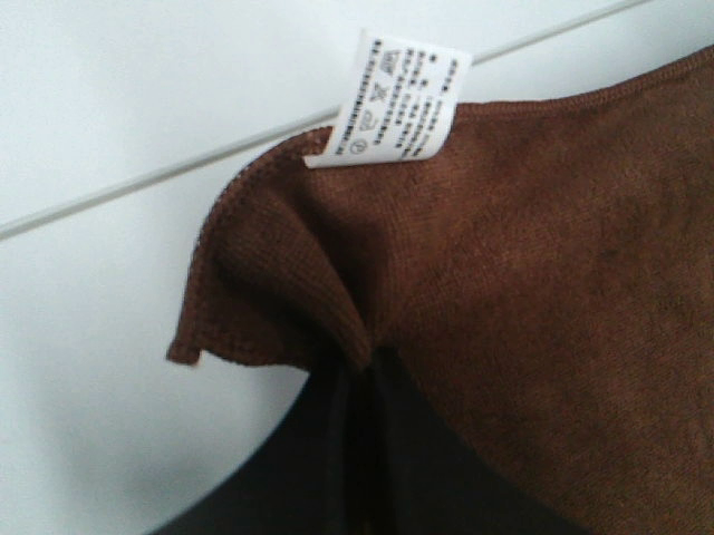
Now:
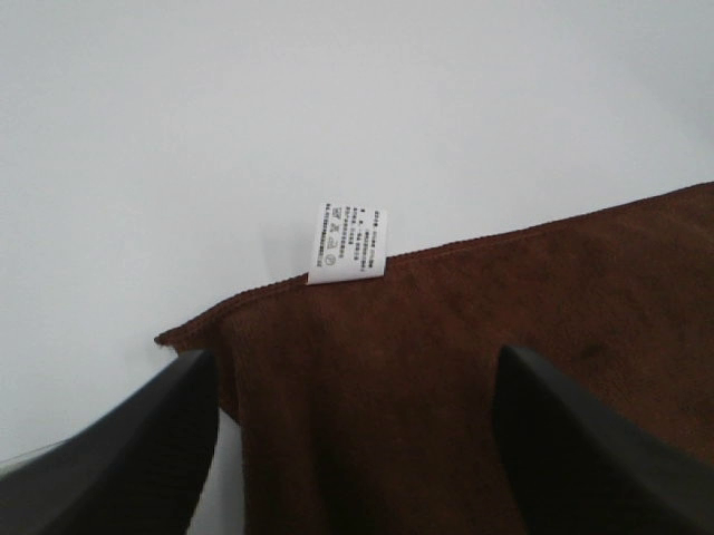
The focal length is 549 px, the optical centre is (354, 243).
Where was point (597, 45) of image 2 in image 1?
out of view
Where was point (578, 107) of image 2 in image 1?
out of view
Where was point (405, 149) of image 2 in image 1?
out of view
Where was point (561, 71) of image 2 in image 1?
out of view
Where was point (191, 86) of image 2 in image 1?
out of view
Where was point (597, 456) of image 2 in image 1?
on the gripper
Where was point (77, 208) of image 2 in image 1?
out of view
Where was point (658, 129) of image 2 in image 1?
out of view
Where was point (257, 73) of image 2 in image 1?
out of view
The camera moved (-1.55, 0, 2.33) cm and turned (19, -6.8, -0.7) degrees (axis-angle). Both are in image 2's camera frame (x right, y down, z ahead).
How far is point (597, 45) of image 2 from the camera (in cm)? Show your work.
Match in image 1: out of view, so can't triangulate
Depth by eye ≈ 29.9 cm
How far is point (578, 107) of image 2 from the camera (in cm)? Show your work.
Match in image 1: out of view, so can't triangulate
Depth by eye ≈ 26.7 cm
